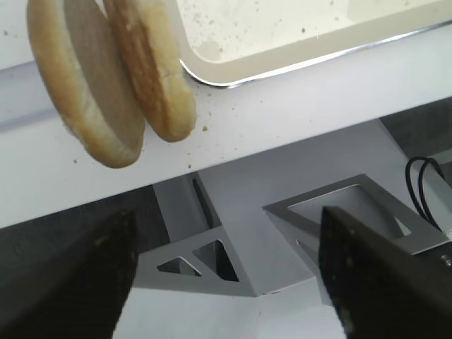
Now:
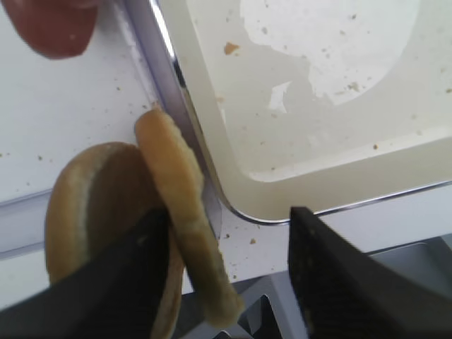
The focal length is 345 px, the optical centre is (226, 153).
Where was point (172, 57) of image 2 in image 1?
out of view
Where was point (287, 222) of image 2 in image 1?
[233, 87]
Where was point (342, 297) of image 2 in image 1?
on the gripper
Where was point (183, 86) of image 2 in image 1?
out of view
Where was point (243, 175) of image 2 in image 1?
[194, 56]
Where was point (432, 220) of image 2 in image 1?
[352, 107]
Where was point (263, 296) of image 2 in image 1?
[218, 241]
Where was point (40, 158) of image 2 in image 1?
[6, 33]
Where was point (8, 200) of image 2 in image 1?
out of view
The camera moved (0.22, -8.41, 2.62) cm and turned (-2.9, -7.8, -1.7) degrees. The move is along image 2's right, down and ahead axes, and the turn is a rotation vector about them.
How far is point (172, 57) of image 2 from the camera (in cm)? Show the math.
Match in image 1: out of view, so can't triangulate
Estimated depth ≈ 13.9 cm
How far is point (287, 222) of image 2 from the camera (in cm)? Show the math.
Match in image 1: (233, 87)
Lens distortion: small
Without the rotation = (233, 87) rotated by (2.9, 7.8, 1.7) degrees = (283, 69)
Disparity in y = 69 − 222 = -153 px
Pixels from centre = 69 − 153 = -84 px
Depth = (focal length × move down − pixels from centre × move ahead) ÷ disparity = (345 × (-8.41) − (-84) × 2.62) ÷ (-153) = (-2901.45 − (-220.08)) ÷ (-153) = -2681.37 ÷ (-153) = 17.5 cm
